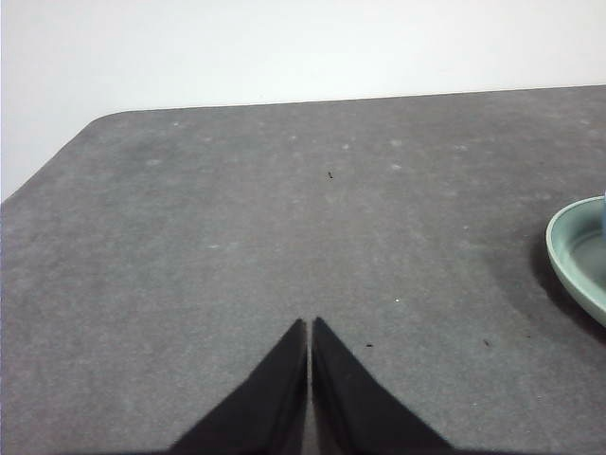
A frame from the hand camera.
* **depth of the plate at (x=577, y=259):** 0.335 m
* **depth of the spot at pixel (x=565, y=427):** 0.220 m
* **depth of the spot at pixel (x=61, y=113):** 0.684 m
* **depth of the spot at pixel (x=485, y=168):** 0.479 m
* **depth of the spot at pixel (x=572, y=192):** 0.424 m
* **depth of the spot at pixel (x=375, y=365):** 0.257 m
